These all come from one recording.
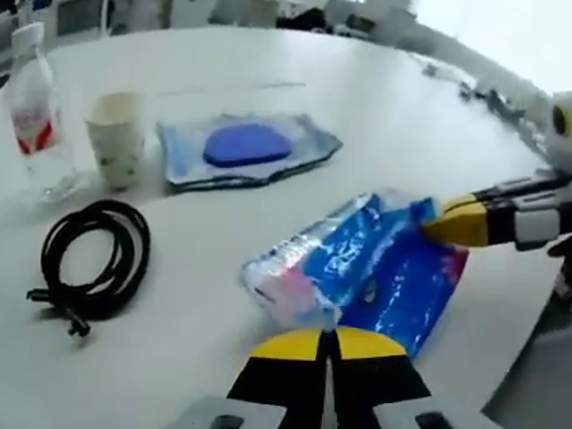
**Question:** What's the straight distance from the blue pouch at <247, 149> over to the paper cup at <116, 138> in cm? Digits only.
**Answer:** 15.4

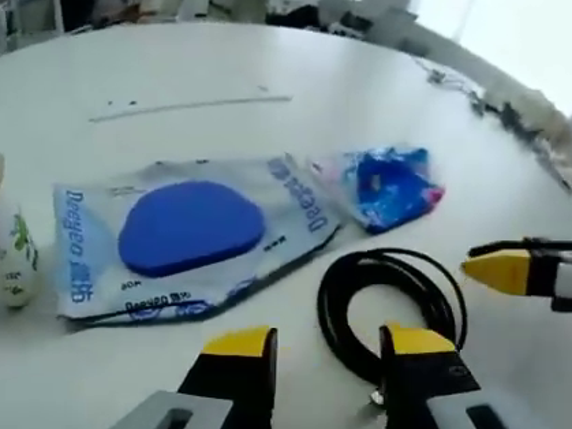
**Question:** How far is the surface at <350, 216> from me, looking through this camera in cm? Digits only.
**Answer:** 25.4

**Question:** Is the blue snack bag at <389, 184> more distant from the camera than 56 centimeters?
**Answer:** no

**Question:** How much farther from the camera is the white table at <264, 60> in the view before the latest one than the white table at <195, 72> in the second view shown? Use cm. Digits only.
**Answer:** 21.0

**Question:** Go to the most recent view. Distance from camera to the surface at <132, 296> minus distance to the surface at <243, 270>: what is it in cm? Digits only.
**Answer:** -3.5

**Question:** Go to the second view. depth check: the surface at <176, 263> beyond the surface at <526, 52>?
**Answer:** no

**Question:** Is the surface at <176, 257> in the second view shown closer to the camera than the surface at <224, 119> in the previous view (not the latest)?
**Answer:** yes

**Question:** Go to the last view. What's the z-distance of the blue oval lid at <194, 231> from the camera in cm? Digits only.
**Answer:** 19.7

